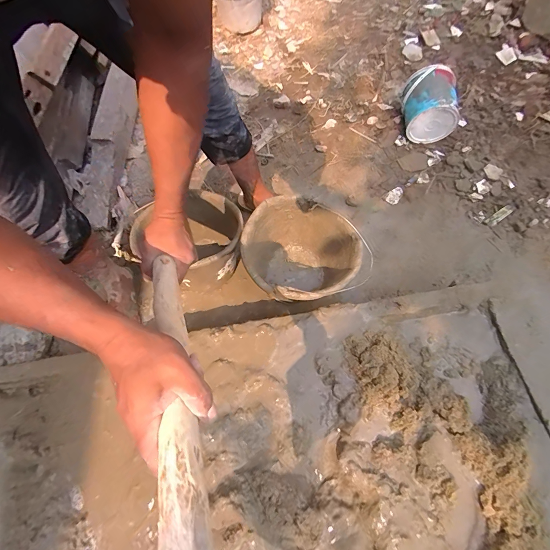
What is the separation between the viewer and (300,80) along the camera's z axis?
1.324m

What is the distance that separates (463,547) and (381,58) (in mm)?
1667

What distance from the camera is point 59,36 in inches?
39.36

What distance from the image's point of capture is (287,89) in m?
1.322

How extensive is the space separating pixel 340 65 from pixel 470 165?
29.03 inches

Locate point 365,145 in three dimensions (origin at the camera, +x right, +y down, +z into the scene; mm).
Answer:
(351, -503, 1176)

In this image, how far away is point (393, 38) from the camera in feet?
4.580

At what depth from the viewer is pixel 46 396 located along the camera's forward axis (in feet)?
2.550

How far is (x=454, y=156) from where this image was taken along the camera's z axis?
111.2 centimetres

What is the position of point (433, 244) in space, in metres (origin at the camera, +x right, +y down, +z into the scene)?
(0.514, -0.098, 0.985)

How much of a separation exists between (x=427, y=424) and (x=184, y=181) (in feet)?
2.248

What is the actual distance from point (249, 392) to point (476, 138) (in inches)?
48.05

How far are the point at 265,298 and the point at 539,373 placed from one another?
75.3cm

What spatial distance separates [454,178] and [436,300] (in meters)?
0.557

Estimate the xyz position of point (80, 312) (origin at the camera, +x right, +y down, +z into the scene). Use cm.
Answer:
(-18.3, 3.5, 28.6)

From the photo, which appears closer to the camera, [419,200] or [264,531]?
[264,531]

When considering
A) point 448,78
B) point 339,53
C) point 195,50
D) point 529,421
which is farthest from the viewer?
point 339,53

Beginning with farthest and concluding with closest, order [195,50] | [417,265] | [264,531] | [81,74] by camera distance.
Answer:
1. [81,74]
2. [417,265]
3. [264,531]
4. [195,50]

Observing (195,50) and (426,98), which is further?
(426,98)

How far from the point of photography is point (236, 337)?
0.743 meters

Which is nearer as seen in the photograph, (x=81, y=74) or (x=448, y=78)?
(x=448, y=78)

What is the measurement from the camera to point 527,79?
48.94 inches

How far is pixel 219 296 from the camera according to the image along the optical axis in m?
0.930
